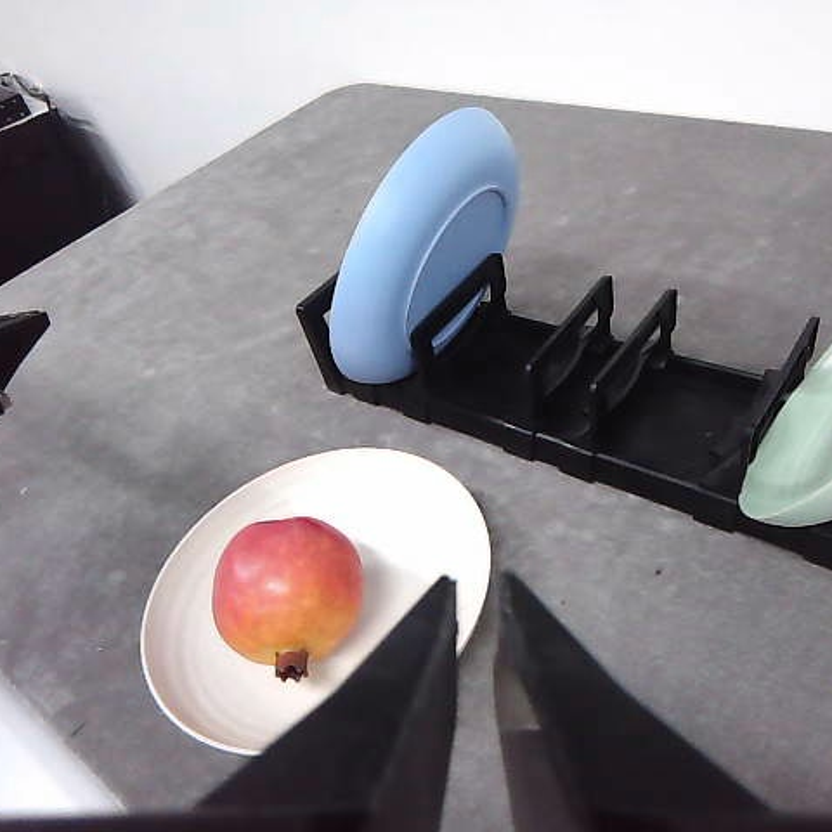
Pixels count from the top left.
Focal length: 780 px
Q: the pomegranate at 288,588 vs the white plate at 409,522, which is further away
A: the white plate
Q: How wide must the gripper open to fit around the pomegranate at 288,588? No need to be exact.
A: about 3 inches
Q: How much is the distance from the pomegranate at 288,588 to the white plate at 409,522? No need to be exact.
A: about 4 inches
